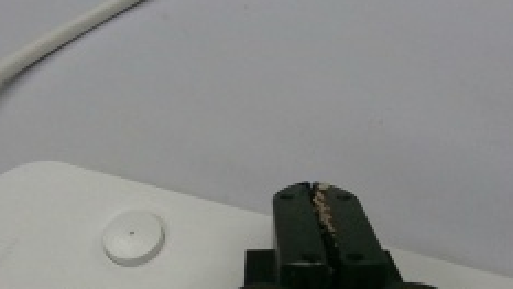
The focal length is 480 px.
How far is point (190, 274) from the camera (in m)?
0.111
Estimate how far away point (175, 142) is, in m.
0.181
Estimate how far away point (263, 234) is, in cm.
11.9
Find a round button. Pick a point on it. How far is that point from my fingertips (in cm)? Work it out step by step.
Where the fingertips would meet: at (307, 243), depth ≈ 11.2 cm
Round button: at (133, 239), depth ≈ 11.5 cm
Forward = object depth − fingertip depth = 11.5 − 11.2 = 0.3 cm
Right of the fingertips ≈ -4.2 cm
Down from the fingertips ≈ -0.1 cm
Straight-line distance = √(forward² + right² + down²) = √(0.3² + (-4.2)² + (-0.1)²) = 4.2 cm
